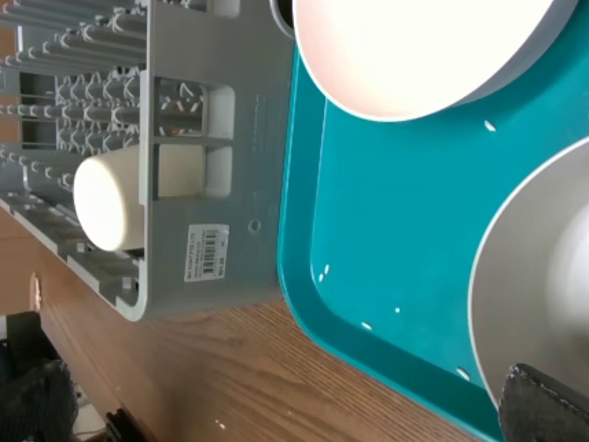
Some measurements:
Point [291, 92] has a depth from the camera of 10.4 inches.
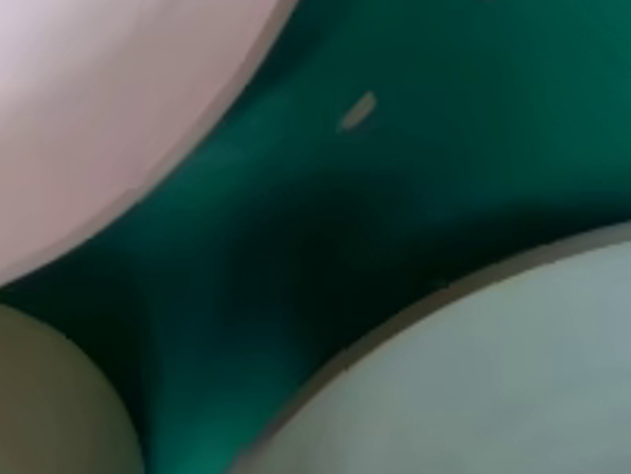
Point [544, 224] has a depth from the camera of 5.7 inches.
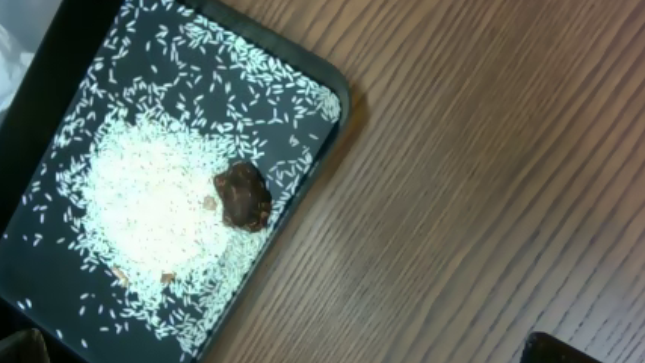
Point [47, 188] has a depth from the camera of 13.1 inches.
